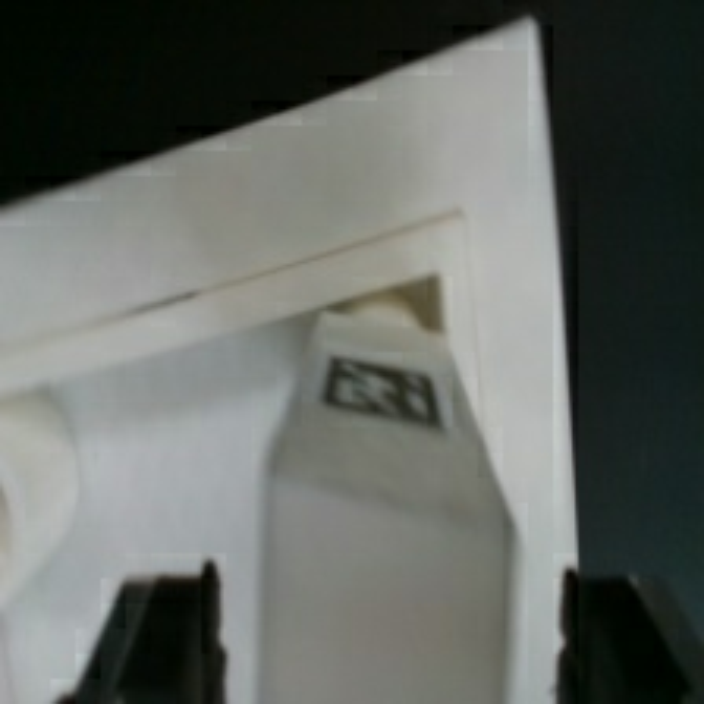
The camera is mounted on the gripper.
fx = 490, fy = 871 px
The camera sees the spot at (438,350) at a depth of 11.3 centimetres.
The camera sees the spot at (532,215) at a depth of 11.5 centimetres.
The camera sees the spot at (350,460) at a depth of 7.0 centimetres.
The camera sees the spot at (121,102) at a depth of 14.7 centimetres.
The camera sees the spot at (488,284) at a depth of 11.8 centimetres.
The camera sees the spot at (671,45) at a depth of 13.6 centimetres.
